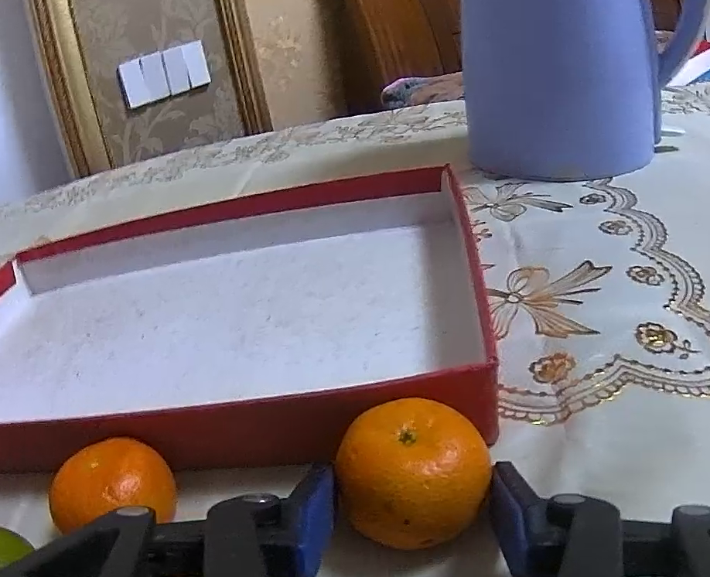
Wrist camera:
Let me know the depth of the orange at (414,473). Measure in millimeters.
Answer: ~123 mm
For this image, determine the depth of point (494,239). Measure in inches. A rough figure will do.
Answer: ~12 in
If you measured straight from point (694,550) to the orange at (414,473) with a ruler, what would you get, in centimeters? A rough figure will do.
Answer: ~7 cm
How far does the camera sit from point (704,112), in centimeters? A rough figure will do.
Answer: ~50 cm
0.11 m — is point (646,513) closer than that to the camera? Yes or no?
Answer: no
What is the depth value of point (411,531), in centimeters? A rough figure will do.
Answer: ~12 cm
